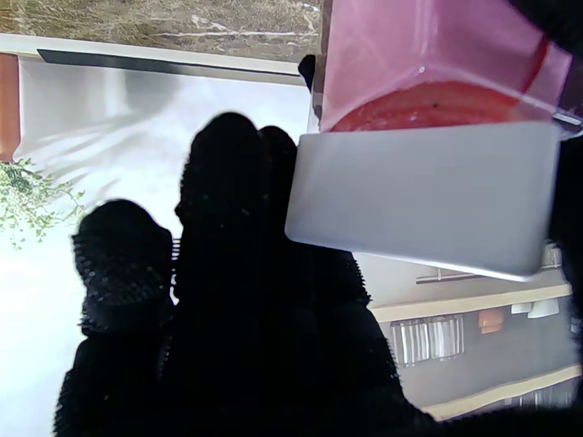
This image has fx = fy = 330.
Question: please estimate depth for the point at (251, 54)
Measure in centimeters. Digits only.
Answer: 47.7

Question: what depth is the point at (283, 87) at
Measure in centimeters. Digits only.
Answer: 60.4

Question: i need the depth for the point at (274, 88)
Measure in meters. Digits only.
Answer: 0.598

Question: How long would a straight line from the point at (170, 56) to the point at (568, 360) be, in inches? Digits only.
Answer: 40.7

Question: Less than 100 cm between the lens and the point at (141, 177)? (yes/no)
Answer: yes

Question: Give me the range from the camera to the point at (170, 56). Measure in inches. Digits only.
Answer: 19.0

